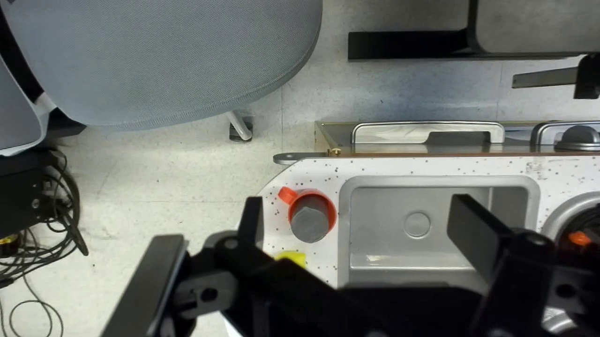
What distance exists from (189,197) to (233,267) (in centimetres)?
98.3

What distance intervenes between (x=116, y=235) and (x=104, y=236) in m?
0.040

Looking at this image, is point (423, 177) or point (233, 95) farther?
point (233, 95)

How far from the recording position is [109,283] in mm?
1102

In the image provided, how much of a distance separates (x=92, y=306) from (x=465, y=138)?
3.965 ft

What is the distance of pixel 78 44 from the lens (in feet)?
1.686

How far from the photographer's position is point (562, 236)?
431 mm

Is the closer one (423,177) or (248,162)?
(423,177)

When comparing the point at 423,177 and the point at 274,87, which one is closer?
the point at 423,177

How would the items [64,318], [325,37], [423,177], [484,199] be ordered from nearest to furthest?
[423,177] → [484,199] → [325,37] → [64,318]

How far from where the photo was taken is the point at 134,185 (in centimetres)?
103.6

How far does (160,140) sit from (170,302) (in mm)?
999

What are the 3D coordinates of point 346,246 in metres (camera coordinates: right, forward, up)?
(0.060, 0.450, -0.102)

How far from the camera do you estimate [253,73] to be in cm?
50.7

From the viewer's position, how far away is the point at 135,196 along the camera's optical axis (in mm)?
1042

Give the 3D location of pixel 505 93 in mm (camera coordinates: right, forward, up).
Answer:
(568, 954, 210)

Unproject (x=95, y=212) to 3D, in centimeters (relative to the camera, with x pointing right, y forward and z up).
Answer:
(-62.7, 105.8, -13.5)

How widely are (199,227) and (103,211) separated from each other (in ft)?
0.989

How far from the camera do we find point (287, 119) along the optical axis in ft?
3.202

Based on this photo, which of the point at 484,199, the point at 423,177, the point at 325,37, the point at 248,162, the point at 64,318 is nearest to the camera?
the point at 423,177

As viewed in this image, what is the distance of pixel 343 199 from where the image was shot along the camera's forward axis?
43.7cm

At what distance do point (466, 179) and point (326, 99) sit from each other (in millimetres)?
588

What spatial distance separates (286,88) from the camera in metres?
0.962
